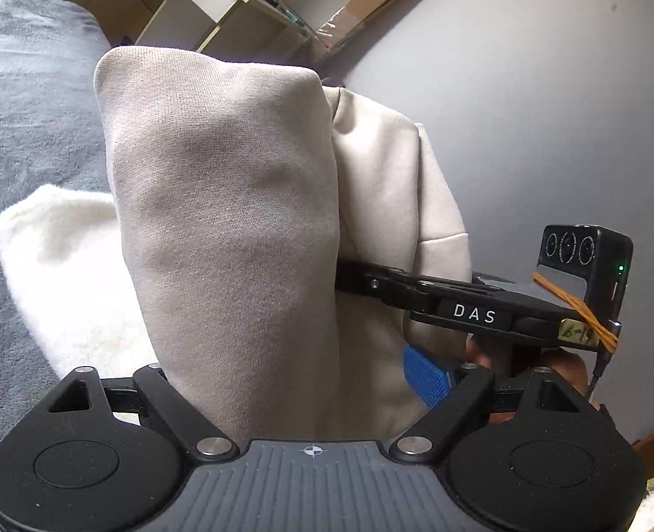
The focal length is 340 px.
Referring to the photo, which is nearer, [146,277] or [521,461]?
[521,461]

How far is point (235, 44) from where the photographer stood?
85.3cm

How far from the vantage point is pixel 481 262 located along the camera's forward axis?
1192 mm

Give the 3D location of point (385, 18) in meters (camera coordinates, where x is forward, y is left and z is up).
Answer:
(0.972, -0.221, 0.891)

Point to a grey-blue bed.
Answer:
(20, 120)

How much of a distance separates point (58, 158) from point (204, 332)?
28.0 centimetres

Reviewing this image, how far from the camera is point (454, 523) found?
40 millimetres

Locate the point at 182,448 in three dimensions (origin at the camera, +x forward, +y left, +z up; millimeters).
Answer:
(62, 31, -40)

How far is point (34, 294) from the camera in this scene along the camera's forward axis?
148 mm

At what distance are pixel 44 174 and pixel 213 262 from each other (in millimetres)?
252

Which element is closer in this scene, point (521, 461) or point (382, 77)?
point (521, 461)

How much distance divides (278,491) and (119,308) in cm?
17.2

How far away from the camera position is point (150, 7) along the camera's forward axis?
0.83m

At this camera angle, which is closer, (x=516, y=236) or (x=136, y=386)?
(x=136, y=386)

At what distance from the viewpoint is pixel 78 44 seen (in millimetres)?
333

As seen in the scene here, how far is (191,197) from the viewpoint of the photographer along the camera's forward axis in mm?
104

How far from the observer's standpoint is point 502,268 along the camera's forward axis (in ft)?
3.86

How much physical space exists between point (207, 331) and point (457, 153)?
3.853 feet
